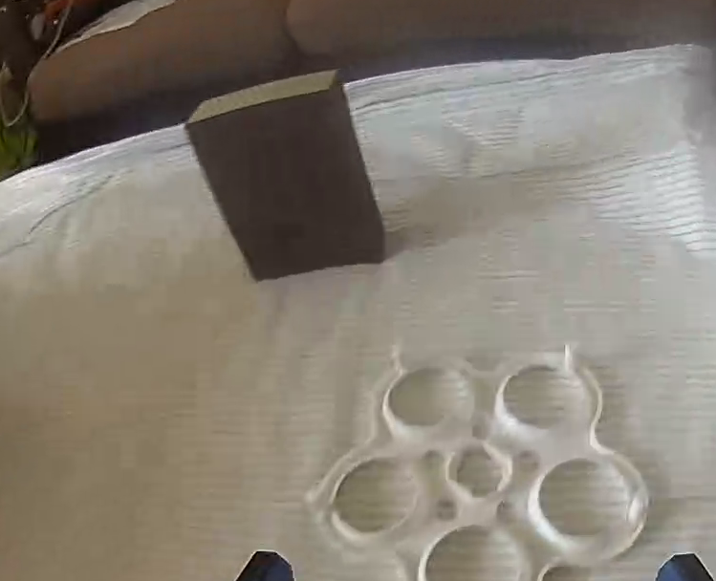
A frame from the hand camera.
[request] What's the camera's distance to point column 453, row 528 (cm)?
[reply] About 18.7 centimetres
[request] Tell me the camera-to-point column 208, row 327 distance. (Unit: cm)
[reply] About 29.5 centimetres
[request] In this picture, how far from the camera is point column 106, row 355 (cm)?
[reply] About 30.5 centimetres
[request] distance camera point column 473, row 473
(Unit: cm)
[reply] About 19.9 centimetres
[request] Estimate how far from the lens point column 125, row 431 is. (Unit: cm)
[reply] About 26.3 centimetres
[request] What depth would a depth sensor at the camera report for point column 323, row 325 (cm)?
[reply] About 27.2 centimetres
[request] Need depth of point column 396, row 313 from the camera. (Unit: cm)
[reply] About 26.5 centimetres
